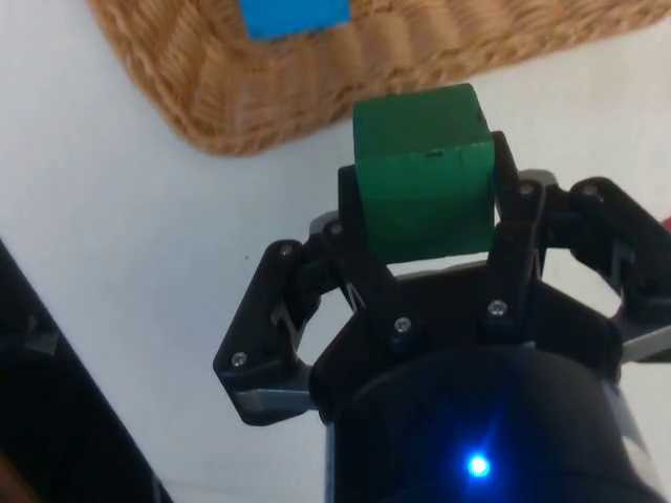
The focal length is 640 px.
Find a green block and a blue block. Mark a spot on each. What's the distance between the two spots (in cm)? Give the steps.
Green block: pixel (420, 212), depth ~ 19.6 cm
Blue block: pixel (268, 18), depth ~ 30.3 cm
Difference across the image ~ 11.6 cm
Depth difference = 30.3 - 19.6 = 10.7 cm
Distance = sqrt(difference across the image**2 + depth difference**2) = sqrt(11.6**2 + 10.7**2) = 15.8 cm
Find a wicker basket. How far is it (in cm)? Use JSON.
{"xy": [236, 94], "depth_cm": 36.7}
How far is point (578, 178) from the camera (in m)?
0.424
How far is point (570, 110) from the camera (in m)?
0.396
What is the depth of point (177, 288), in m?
0.504
